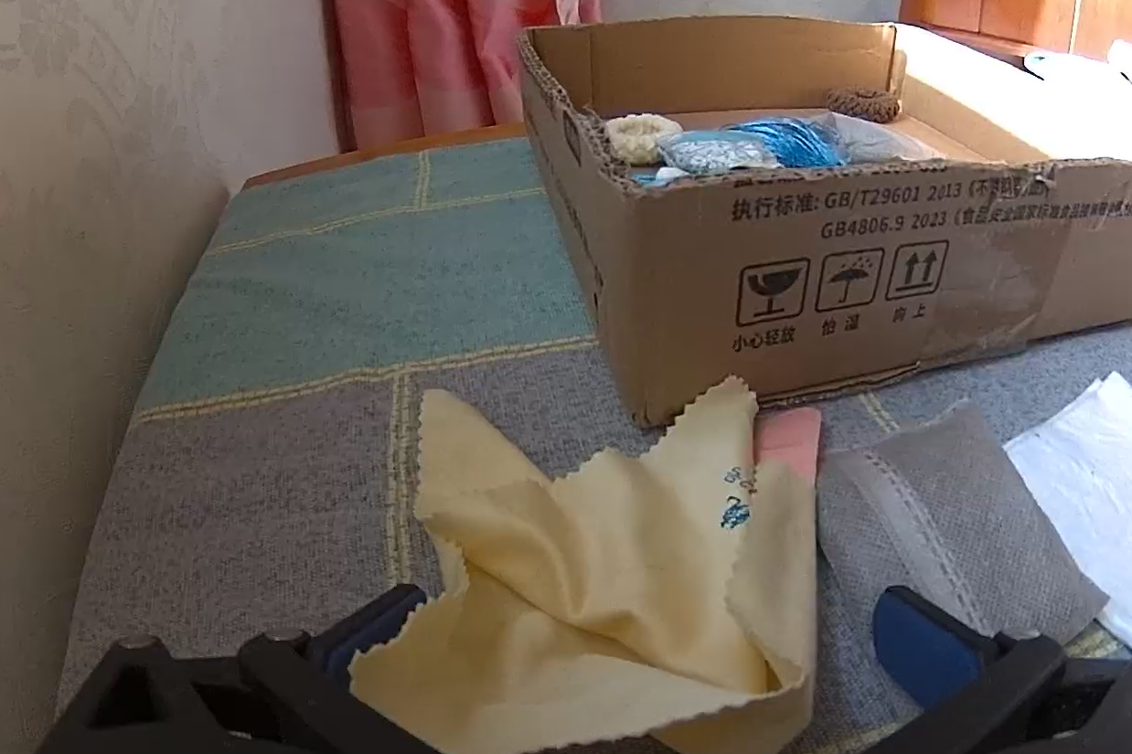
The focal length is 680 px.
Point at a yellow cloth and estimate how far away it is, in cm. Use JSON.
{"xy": [616, 598], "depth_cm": 13.9}
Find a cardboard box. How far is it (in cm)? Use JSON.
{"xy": [789, 280], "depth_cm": 17.3}
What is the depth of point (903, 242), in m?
0.17
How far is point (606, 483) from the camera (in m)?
0.16
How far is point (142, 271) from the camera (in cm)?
24.4
